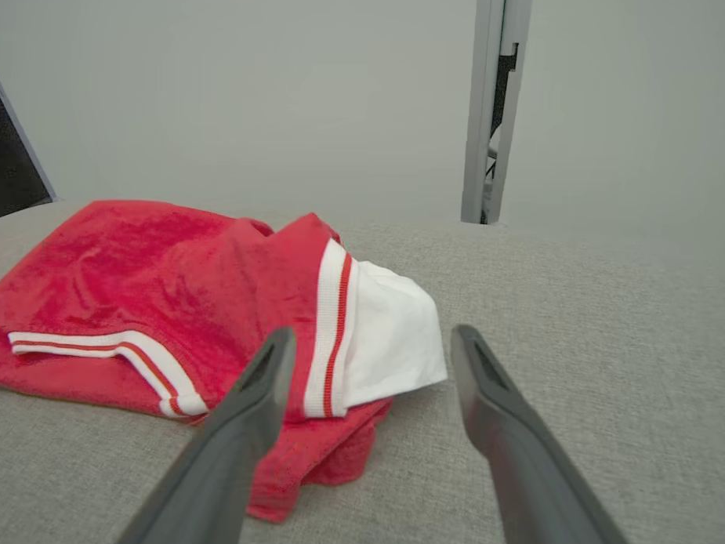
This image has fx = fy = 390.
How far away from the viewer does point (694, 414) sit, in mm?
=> ~174 millimetres
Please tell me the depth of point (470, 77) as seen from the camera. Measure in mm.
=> ~576 millimetres
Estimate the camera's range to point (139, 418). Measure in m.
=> ~0.188 metres
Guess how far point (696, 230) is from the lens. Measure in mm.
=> ~576 millimetres
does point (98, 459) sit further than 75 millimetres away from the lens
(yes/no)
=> yes
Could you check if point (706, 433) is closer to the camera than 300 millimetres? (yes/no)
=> yes
